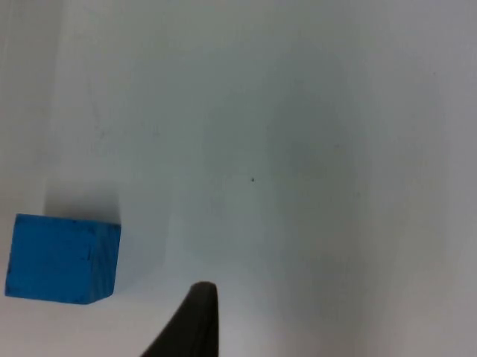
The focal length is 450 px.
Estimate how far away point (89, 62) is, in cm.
33.6
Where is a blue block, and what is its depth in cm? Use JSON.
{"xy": [63, 259], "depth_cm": 26.7}
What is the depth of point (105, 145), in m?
0.33
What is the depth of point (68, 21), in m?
0.34
